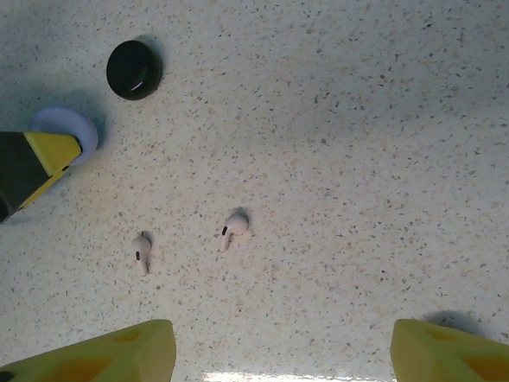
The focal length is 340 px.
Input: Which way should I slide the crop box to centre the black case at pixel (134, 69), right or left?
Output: left
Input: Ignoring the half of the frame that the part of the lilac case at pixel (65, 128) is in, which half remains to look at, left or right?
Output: right
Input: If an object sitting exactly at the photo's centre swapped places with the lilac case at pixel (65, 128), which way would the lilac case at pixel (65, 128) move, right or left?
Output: right
